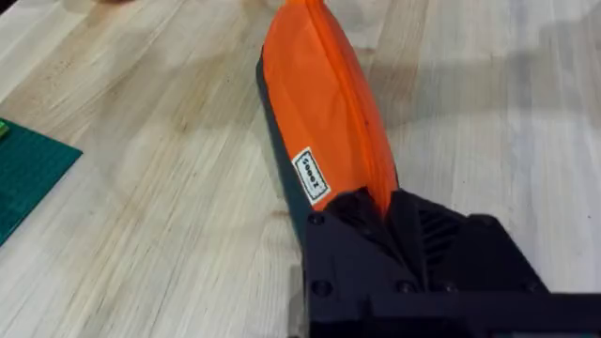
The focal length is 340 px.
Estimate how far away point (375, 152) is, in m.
0.198
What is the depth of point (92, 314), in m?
0.230
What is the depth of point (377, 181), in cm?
19.6
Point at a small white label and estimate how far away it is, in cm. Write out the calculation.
Position in the image: (315, 187)
Edges: (299, 154), (321, 198)
Apparent span = √((321 − 299)² + (198 − 154)²) = 49 px
Physical span ≈ 3.3 cm
Depth = focal length × physical span / apparent span = 340 × 3.3 / 49 = 22.9 cm
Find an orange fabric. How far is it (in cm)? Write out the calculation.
Position in the image: (329, 121)
Edges: (279, 127), (370, 94)
Apparent span = √((370 − 279)² + (127 − 94)²) = 97 px
Physical span ≈ 6.6 cm
Depth = focal length × physical span / apparent span = 340 × 6.6 / 97 = 23.1 cm
